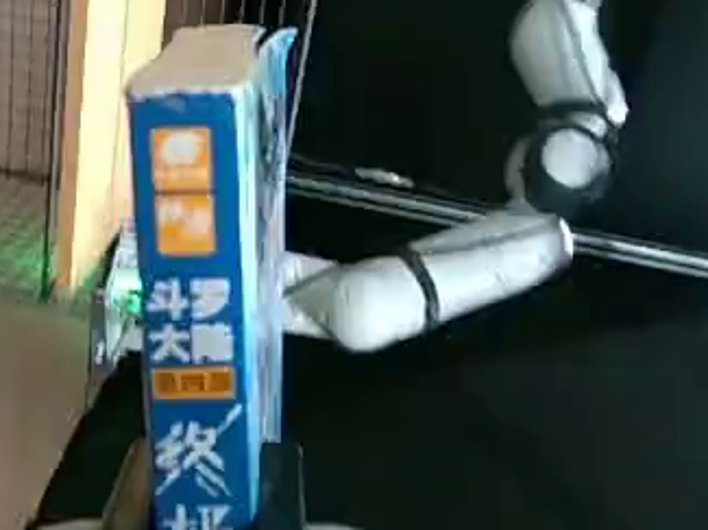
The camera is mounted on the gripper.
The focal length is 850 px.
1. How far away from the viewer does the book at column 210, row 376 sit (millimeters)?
117 millimeters
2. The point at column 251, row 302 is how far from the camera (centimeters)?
12.2 centimeters
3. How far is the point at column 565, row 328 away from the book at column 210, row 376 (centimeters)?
159.3 centimeters
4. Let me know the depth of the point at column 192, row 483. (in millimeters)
122 millimeters
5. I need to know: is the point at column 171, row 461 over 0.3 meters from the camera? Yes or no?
No
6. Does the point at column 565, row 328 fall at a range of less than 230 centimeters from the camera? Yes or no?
Yes
